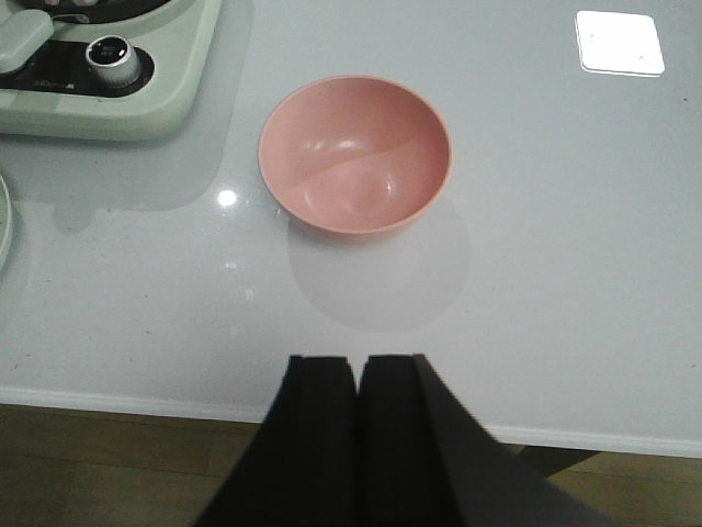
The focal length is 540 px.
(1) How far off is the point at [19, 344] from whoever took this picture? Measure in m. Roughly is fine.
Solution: roughly 0.37m
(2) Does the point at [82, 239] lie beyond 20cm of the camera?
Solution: yes
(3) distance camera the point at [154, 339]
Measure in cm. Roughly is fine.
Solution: roughly 37cm
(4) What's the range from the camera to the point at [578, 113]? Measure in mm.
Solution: roughly 472mm
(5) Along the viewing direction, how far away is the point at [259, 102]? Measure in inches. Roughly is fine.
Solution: roughly 19in
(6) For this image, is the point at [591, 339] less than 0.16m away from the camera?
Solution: no
